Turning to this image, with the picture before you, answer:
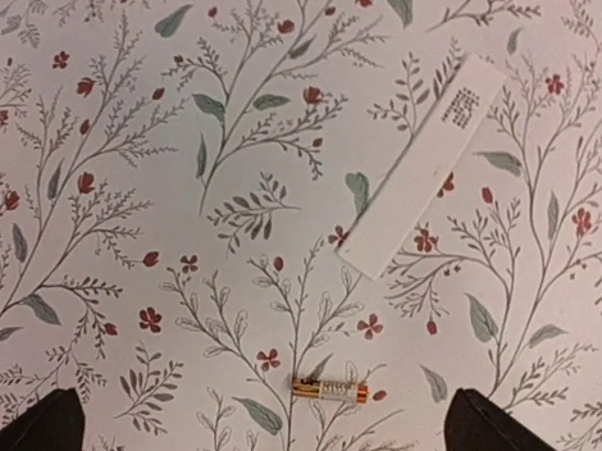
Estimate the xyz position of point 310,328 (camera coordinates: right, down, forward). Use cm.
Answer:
(0.6, 6.0, 25.0)

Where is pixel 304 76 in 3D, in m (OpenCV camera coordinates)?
(0.003, -0.093, 0.262)

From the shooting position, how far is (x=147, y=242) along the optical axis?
10.49 inches

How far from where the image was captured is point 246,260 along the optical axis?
0.26m

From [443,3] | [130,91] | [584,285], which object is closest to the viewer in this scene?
[584,285]

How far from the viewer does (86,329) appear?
268 millimetres

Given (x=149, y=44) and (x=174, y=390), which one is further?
(x=149, y=44)

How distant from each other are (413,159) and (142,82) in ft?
0.61

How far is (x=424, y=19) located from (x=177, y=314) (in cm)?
24.6

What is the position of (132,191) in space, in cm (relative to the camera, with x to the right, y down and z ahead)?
(-11.0, -2.2, 27.1)

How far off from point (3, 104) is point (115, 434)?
27.6cm

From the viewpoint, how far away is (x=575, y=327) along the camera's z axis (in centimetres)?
22.9

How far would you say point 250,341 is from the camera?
253 millimetres

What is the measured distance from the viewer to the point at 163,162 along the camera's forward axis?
270 mm

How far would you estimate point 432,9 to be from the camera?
25.5 centimetres

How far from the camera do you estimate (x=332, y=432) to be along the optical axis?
243 mm

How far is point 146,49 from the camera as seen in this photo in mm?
279

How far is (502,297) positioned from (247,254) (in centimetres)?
15.4

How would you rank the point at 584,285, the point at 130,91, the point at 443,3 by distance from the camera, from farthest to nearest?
the point at 130,91 > the point at 443,3 > the point at 584,285

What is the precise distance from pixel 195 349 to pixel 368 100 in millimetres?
185

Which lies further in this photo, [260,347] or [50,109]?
[50,109]

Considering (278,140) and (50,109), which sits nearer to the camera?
(278,140)

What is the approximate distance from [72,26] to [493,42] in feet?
1.03
